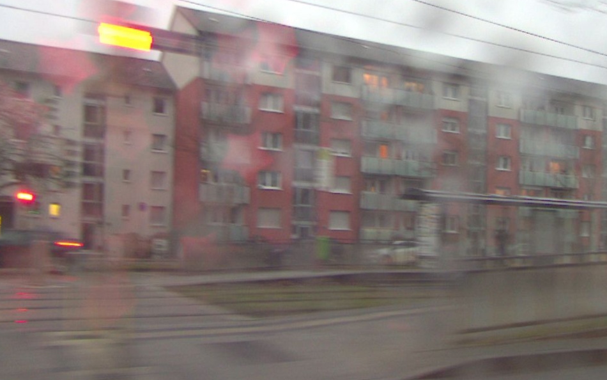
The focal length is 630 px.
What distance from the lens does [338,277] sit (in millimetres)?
17196

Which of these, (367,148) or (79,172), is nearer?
(79,172)

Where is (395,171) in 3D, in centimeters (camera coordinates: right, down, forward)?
(714, -133, 4918)

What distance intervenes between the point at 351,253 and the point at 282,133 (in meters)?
25.8

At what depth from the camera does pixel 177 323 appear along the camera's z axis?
8611 millimetres

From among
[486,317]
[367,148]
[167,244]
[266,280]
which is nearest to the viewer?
[486,317]

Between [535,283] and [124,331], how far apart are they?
5243mm

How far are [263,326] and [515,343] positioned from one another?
3.35 m

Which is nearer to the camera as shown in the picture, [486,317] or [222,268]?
[486,317]

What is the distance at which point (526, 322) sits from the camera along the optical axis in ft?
26.5

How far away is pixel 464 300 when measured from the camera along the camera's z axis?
24.7ft

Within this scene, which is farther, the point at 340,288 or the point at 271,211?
the point at 271,211

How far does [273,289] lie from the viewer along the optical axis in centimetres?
1356

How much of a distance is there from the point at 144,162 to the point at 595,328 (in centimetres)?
4127

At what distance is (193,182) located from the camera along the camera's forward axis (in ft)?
138

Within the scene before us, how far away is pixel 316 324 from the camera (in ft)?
28.8

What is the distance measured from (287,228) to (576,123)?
30.9m

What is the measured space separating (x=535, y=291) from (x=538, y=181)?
5150 centimetres

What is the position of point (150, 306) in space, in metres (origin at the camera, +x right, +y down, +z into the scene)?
(-2.48, 1.82, 10.17)

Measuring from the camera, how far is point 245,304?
35.8 feet

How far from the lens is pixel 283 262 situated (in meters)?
19.9

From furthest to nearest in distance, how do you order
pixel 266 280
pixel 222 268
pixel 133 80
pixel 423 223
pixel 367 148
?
pixel 367 148, pixel 423 223, pixel 222 268, pixel 266 280, pixel 133 80

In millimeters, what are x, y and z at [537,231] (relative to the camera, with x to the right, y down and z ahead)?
(9197, 1550, 24510)
